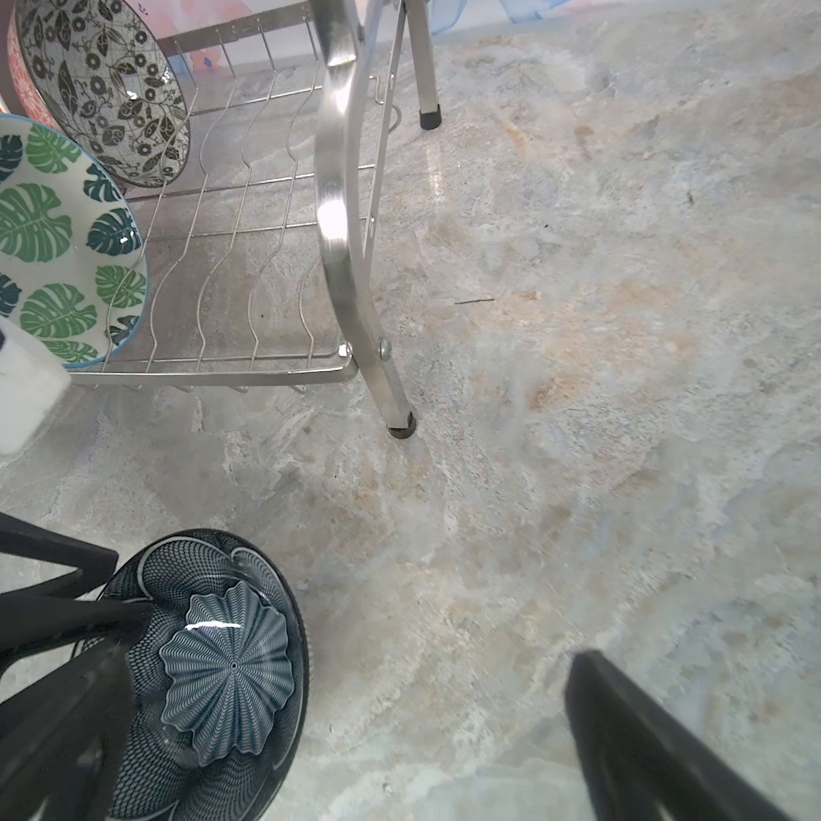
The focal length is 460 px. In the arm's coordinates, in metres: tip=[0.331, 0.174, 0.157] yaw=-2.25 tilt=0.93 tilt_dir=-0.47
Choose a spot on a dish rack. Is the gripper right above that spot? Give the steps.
Dish rack: at (265, 212)
Spot straight below the gripper: (425, 651)
Gap right in the image: about -0.103 m
Gap up in the image: about 0.290 m
Image right, in the arm's axes = (cos(yaw), sin(yaw)) = (cos(-2.25), sin(-2.25)) = (-0.628, -0.778)
Image up, in the arm's axes = (-sin(yaw), cos(yaw)) = (0.778, -0.628)
Move = gap right * image right + gap up * image up = -0.103 * (-0.628, -0.778) + 0.290 * (0.778, -0.628) = (0.290, -0.102) m
Target = tip + move = (0.331, 0.174) + (0.290, -0.102) = (0.621, 0.072) m
Distance to move = sqrt(0.290^2 + (-0.102)^2) = 0.307 m
Lined up (within 0.02 m)? 0.307 >= 0.02, so no
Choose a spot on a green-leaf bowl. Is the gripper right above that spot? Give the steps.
Green-leaf bowl: at (23, 220)
Spot straight below the gripper: (425, 651)
Gap right in the image: about -0.214 m
Gap up in the image: about 0.222 m
Image right, in the arm's axes = (cos(yaw), sin(yaw)) = (cos(-2.25), sin(-2.25)) = (-0.628, -0.778)
Image up, in the arm's axes = (-sin(yaw), cos(yaw)) = (0.778, -0.628)
Move = gap right * image right + gap up * image up = -0.214 * (-0.628, -0.778) + 0.222 * (0.778, -0.628) = (0.307, 0.027) m
Target = tip + move = (0.331, 0.174) + (0.307, 0.027) = (0.638, 0.201) m
Distance to move = sqrt(0.307^2 + 0.027^2) = 0.308 m
Lined up (within 0.02 m)? 0.308 >= 0.02, so no
